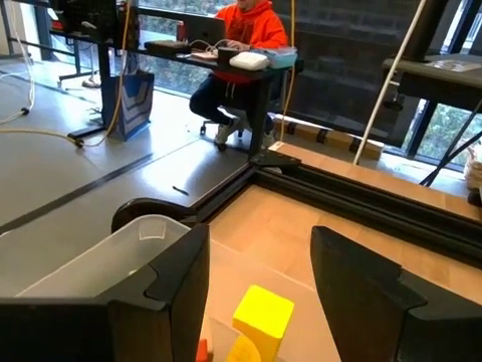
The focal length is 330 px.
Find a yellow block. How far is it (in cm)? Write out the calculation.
Location: (263, 312)
Endpoints: (235, 312), (283, 334)
Apparent span = sqrt((283 - 235)^2 + (334 - 312)^2) = 53 px
True span ≈ 2.9 cm
Distance = focal length * true span / apparent span = 330 * 2.9 / 53 = 18.1 cm
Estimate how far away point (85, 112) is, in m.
3.125
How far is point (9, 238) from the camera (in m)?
1.549
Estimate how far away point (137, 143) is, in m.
2.652
